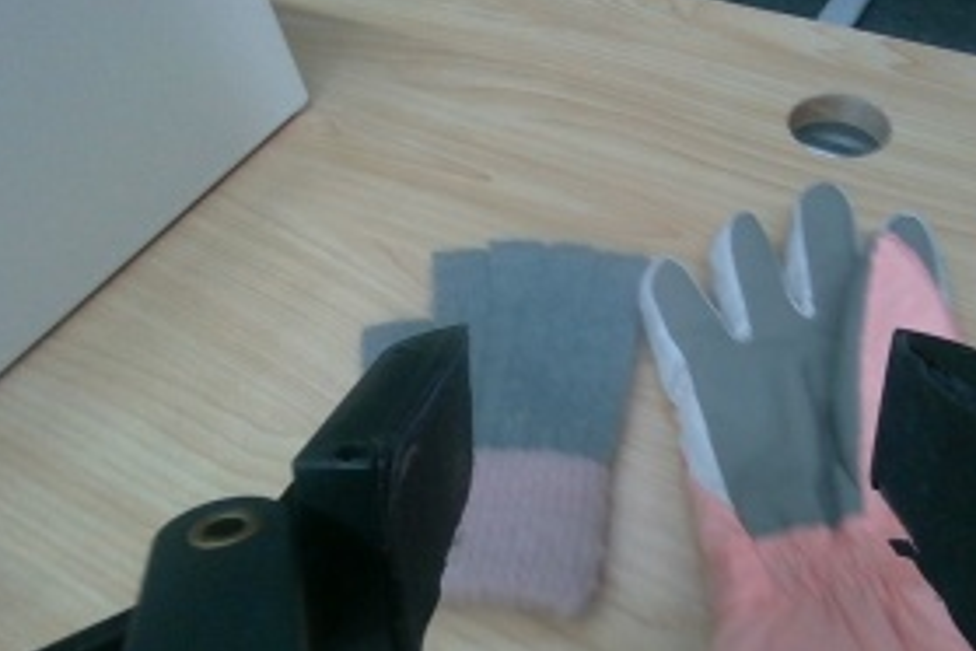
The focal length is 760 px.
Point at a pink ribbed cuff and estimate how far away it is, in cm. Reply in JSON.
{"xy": [526, 554], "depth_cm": 24.0}
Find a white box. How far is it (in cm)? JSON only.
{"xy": [78, 75], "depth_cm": 29.5}
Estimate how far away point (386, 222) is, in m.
0.35
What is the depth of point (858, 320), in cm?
24.7
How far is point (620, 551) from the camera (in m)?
0.25
